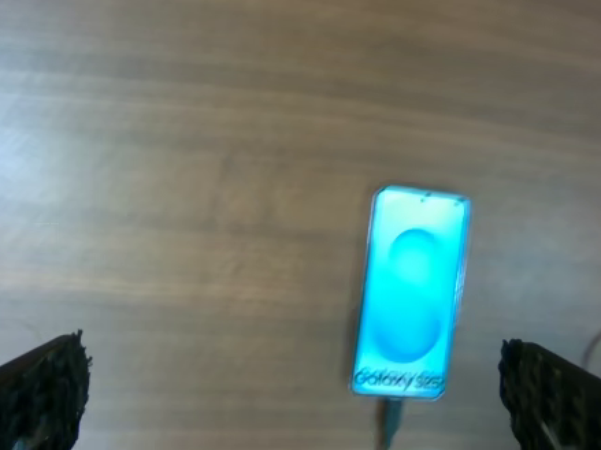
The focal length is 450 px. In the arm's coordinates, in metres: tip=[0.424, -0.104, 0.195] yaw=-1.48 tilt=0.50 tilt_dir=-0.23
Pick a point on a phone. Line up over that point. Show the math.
Phone: at (419, 220)
Going straight down, the gripper lands at: (250, 259)
Error right in the picture ≈ 0.118 m
Error up in the picture ≈ 0.027 m
Picture right, in the arm's axes = (cos(yaw), sin(yaw)) = (cos(-1.48), sin(-1.48)) = (0.091, -0.996)
Picture up, in the arm's axes = (-sin(yaw), cos(yaw)) = (0.996, 0.091)
Move = error right × picture right + error up × picture up = 0.118 × (0.091, -0.996) + 0.027 × (0.996, 0.091) = (0.038, -0.115) m
Goal = tip + move = (0.424, -0.104) + (0.038, -0.115) = (0.462, -0.219) m
Distance to move = √(0.038² + (-0.115)²) = 0.121 m
Lined up to begin with (within 0.02 m)? 0.121 ≥ 0.02, so no
